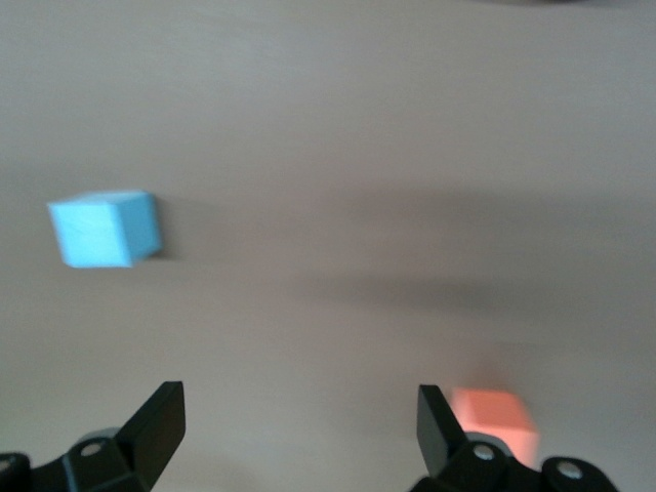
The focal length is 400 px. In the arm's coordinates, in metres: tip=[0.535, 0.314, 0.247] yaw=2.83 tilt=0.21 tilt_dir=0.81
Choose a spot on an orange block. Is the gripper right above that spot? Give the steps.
Orange block: at (497, 414)
Where the gripper would land: (340, 232)
Error right in the image: about 0.167 m
Error up in the image: about -0.186 m
Image right, in the arm's axes = (cos(yaw), sin(yaw)) = (cos(2.83), sin(2.83)) = (-0.952, 0.307)
Image up, in the arm's axes = (-sin(yaw), cos(yaw)) = (-0.307, -0.952)
Move = error right * image right + error up * image up = 0.167 * (-0.952, 0.307) + (-0.186) * (-0.307, -0.952) = (-0.102, 0.228) m
Target = tip + move = (0.535, 0.314) + (-0.102, 0.228) = (0.433, 0.542) m
Length of the move = sqrt((-0.102)^2 + 0.228^2) = 0.250 m
Lined up (within 0.02 m)? 0.250 >= 0.02, so no
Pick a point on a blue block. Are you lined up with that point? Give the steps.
Blue block: at (106, 230)
Where the gripper would land: (340, 232)
Error right in the image: about -0.210 m
Error up in the image: about 0.014 m
Image right, in the arm's axes = (cos(yaw), sin(yaw)) = (cos(2.83), sin(2.83)) = (-0.952, 0.307)
Image up, in the arm's axes = (-sin(yaw), cos(yaw)) = (-0.307, -0.952)
Move = error right * image right + error up * image up = -0.210 * (-0.952, 0.307) + 0.014 * (-0.307, -0.952) = (0.196, -0.078) m
Target = tip + move = (0.535, 0.314) + (0.196, -0.078) = (0.731, 0.236) m
Length of the move = sqrt(0.196^2 + (-0.078)^2) = 0.211 m
Lined up (within 0.02 m)? 0.211 >= 0.02, so no
